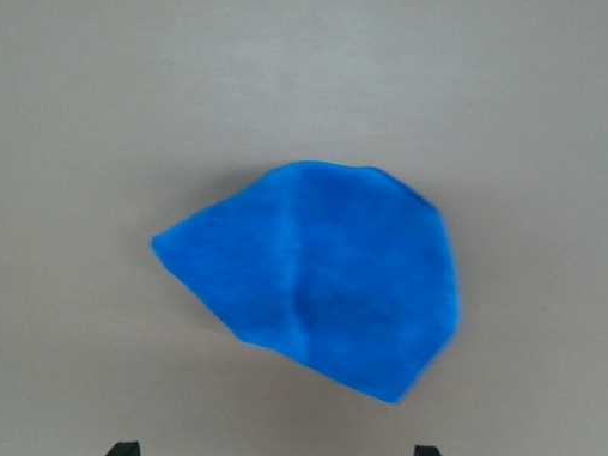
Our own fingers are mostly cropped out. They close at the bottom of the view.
**What side-to-side motion aligns the claw with the towel at <321, 280>?
(A) left: 2.1 centimetres (B) right: 2.1 centimetres**
B

**How far should the fingers shift up or down, in the wrist frame, to be in line with the towel at <321, 280>?
(A) down: 3.7 centimetres (B) up: 3.7 centimetres**
B

**Would a 10 centimetres advance of the TCP along its approach vector fall short of the towel at <321, 280>?
(A) Yes (B) No**
A

